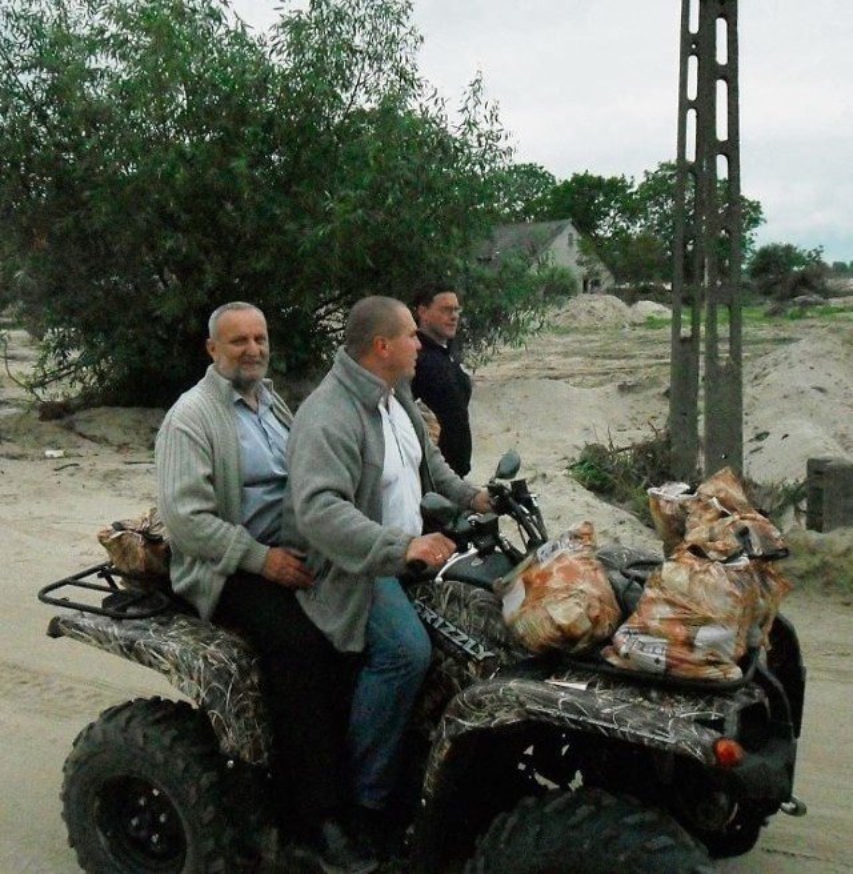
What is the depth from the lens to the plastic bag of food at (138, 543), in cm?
377.5
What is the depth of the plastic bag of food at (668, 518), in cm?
336.3
